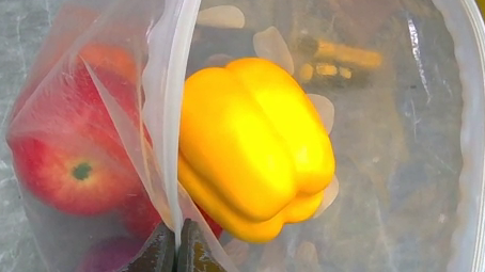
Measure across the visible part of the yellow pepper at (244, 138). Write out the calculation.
True size ≈ 8.5 cm
Edge pixels: (205, 69), (291, 222)
Size in the image = sqrt((291 - 205)^2 + (222 - 69)^2) = 176 px
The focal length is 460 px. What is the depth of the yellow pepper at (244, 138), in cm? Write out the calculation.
Distance from the camera = focal length * true size / size in the image = 460 * 8.5 / 176 = 22.2 cm
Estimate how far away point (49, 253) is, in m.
0.313
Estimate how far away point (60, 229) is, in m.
0.310
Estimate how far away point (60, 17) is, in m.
0.325
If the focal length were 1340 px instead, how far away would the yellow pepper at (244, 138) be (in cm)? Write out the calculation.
Distance from the camera = focal length * true size / size in the image = 1340 * 8.5 / 176 = 64.7 cm
